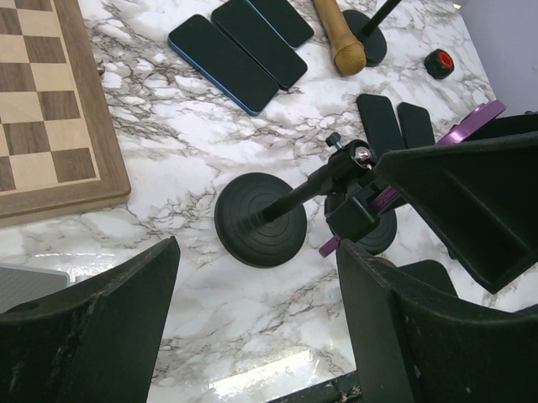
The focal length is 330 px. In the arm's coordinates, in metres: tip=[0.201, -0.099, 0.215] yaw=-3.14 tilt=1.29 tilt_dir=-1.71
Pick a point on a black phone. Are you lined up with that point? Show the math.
Black phone: at (236, 17)
Spot straight below the gripper: (173, 295)
Error right in the picture ~ 0.042 m
Error up in the picture ~ 0.381 m
Picture right, in the arm's axes = (cos(yaw), sin(yaw)) = (cos(-3.14), sin(-3.14)) = (-1.000, -0.002)
Picture up, in the arm's axes = (-sin(yaw), cos(yaw)) = (0.002, -1.000)
Move = error right * picture right + error up * picture up = 0.042 * (-1.000, -0.002) + 0.381 * (0.002, -1.000) = (-0.041, -0.381) m
New position = tip + move = (0.201, -0.099) + (-0.041, -0.381) = (0.160, -0.480) m
Length of the move = sqrt((-0.041)**2 + (-0.381)**2) = 0.383 m
Lined up (within 0.02 m)? 0.383 >= 0.02, so no
